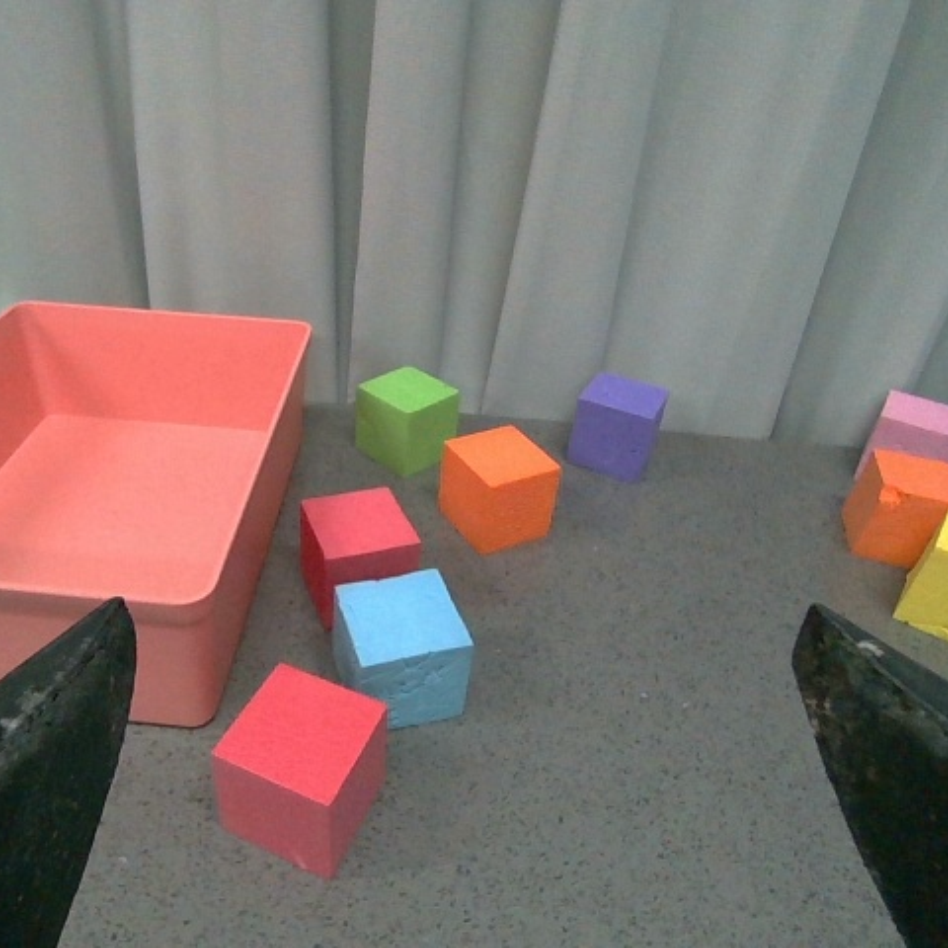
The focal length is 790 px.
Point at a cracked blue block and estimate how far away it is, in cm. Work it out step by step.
Position in the image: (401, 648)
Edge pixels: (390, 578), (417, 723)
Apparent size = sqrt((417 - 390)**2 + (723 - 578)**2) = 147 px
Real size ~ 8.0 cm
Depth = focal length * real size / apparent size = 790 * 8.0 / 147 = 43.0 cm
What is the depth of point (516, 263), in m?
0.630
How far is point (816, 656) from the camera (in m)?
0.095
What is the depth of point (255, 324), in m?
0.621
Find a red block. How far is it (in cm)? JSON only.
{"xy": [297, 767], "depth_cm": 33.6}
